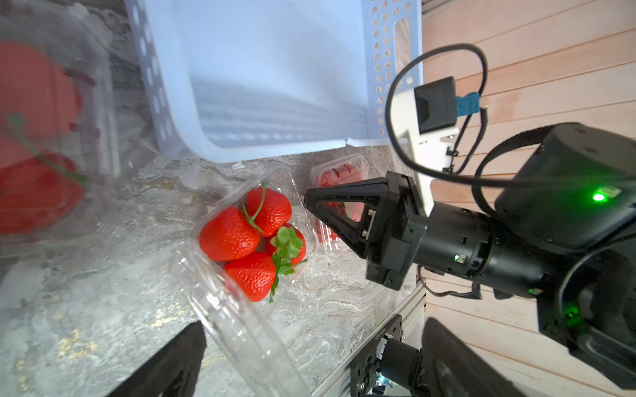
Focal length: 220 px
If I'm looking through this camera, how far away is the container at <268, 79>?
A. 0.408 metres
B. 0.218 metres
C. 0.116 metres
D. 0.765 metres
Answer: B. 0.218 metres
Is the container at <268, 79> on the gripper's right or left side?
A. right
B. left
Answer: B. left
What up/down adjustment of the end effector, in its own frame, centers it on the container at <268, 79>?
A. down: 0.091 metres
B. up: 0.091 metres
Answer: B. up: 0.091 metres
